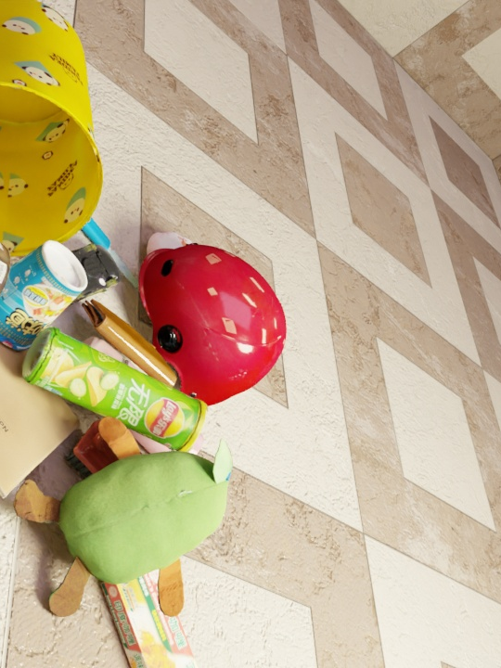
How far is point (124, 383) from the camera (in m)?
0.962
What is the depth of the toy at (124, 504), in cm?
92.5
